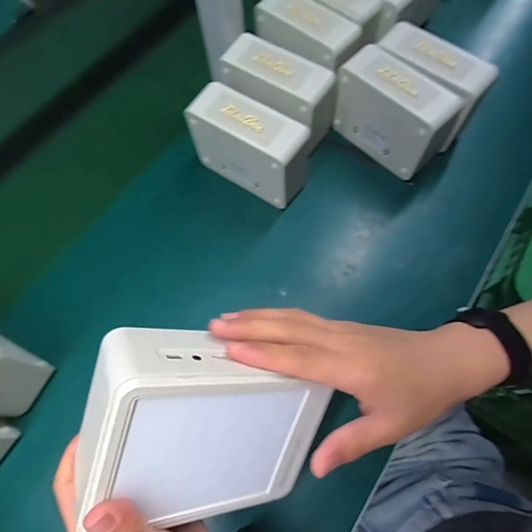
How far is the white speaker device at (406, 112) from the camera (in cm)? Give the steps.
Endpoints: (338, 71), (446, 139)
Real size ≈ 16.2 cm
Apparent size = sqrt((446 - 338)^2 + (139 - 71)^2) = 128 px
Focal length ≈ 360 px
Distance from the camera = focal length * real size / apparent size = 360 * 16.2 / 128 = 45.6 cm
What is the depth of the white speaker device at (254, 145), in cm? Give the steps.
Endpoints: (184, 110), (305, 181)
Real size ≈ 17.1 cm
Apparent size = sqrt((305 - 184)^2 + (181 - 110)^2) = 140 px
Distance from the camera = focal length * real size / apparent size = 360 * 17.1 / 140 = 44.0 cm
